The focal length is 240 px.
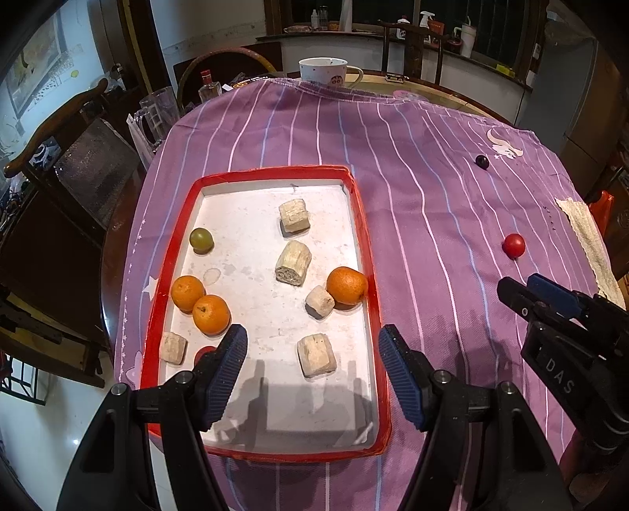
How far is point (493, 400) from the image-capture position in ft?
0.179

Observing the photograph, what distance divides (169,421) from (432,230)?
0.290 m

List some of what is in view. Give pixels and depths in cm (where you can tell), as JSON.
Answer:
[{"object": "glass jug", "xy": [157, 113]}, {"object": "white cup", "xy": [322, 70], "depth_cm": 36.0}, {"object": "red fruit", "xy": [204, 351]}, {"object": "green fruit", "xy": [202, 239], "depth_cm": 24.2}, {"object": "red-rimmed tray", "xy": [365, 243], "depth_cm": 22.6}]

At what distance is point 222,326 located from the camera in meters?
0.197

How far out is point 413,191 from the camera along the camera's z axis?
287mm

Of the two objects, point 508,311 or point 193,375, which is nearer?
point 193,375

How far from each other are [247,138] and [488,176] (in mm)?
409

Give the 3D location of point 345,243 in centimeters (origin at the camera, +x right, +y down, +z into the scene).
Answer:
(3.4, -2.2, 25.4)

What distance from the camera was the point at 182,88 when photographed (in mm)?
1238

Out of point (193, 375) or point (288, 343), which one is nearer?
point (193, 375)

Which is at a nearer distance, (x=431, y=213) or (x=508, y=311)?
(x=508, y=311)

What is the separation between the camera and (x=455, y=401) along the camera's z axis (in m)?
0.056

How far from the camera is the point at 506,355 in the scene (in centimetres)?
18.0

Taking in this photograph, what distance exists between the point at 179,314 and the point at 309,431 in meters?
0.168

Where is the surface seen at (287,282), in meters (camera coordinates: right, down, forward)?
(-0.024, 0.017, 0.228)

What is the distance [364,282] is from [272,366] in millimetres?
107

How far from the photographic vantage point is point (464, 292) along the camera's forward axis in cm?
22.0

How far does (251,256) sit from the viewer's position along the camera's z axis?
9.81 inches
